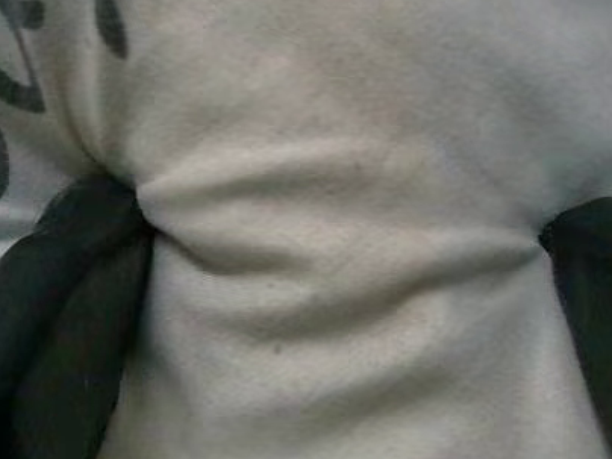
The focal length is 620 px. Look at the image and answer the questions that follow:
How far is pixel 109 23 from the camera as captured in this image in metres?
0.078

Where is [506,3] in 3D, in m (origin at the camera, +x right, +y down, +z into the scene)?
(0.028, -0.032, 0.085)

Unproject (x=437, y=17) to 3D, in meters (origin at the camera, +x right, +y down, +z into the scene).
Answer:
(0.017, -0.028, 0.081)

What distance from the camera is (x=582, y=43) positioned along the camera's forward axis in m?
0.090

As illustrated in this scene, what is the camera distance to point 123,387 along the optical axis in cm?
9.2

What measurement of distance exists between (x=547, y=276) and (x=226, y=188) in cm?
5.2

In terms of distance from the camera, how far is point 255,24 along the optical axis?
79mm

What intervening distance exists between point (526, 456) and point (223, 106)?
0.204ft

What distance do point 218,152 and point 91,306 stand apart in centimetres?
2.5

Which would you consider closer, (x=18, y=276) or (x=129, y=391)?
(x=18, y=276)

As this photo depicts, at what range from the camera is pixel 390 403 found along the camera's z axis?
84 mm

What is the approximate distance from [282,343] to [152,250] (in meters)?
0.025

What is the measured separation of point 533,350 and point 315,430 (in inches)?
1.34

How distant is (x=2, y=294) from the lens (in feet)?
0.220

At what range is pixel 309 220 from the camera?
0.268 feet

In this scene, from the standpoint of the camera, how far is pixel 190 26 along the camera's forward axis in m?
0.079

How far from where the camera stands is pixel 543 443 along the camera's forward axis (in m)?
0.087

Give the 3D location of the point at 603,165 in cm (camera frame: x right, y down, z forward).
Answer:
(4.6, -1.0, 9.5)
